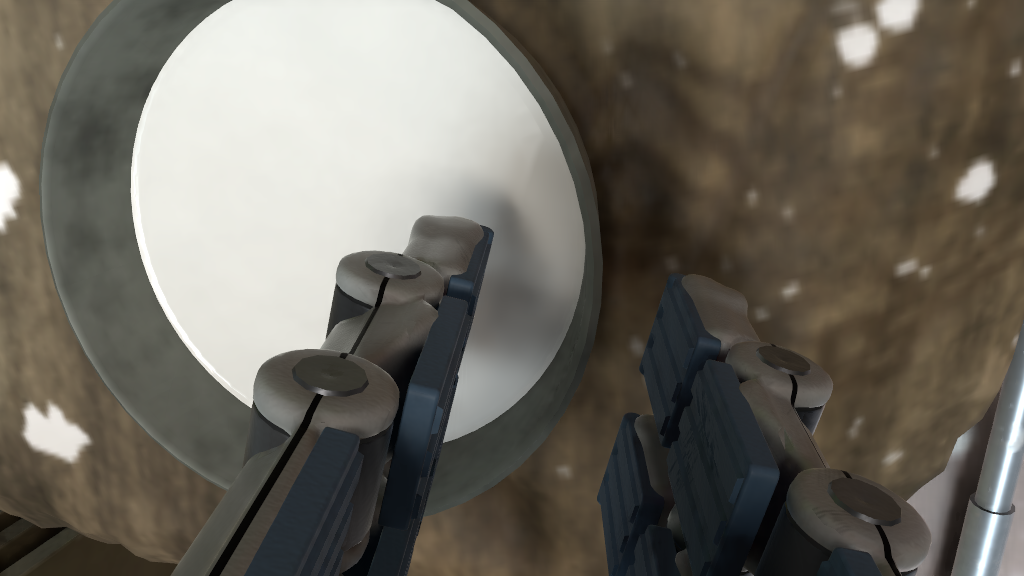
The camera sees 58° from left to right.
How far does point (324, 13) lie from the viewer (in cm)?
19.5

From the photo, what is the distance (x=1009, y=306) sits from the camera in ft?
0.803

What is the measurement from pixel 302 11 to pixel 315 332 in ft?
0.240

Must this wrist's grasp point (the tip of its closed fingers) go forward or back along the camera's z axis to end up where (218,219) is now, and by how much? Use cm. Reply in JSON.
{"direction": "forward", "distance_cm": 6.9}

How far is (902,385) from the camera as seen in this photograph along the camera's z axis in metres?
0.236

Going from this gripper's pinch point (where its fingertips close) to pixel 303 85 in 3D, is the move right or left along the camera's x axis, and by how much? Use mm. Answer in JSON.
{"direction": "left", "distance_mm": 51}

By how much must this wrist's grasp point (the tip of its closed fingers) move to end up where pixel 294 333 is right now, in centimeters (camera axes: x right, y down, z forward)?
(-5.8, -1.1, 7.3)

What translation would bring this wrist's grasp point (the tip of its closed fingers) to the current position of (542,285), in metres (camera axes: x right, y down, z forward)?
(0.001, -0.022, 0.054)

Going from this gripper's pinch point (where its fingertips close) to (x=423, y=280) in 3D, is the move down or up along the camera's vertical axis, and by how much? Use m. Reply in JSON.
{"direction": "up", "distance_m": 0.023}

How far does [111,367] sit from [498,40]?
0.388 feet

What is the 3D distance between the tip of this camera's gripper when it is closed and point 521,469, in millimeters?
99

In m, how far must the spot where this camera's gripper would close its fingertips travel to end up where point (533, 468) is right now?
0.098

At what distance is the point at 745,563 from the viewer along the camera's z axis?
11.4 centimetres

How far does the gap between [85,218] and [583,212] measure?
116 millimetres

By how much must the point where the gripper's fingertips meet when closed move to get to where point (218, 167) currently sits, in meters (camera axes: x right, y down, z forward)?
(-0.073, -0.050, 0.065)

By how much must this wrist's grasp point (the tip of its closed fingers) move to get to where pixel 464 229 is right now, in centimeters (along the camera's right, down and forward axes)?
(-1.3, -3.1, 0.1)

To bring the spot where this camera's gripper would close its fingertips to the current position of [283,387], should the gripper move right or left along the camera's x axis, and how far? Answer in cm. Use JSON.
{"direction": "left", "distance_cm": 2.8}

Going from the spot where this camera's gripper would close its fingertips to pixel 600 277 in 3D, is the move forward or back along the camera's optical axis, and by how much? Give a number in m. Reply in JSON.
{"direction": "forward", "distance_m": 0.026}

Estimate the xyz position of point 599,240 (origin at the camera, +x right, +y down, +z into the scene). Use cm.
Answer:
(1.6, -0.9, 17.1)

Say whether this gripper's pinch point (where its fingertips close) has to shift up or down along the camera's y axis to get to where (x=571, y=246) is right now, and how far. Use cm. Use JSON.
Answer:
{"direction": "up", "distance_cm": 3.1}
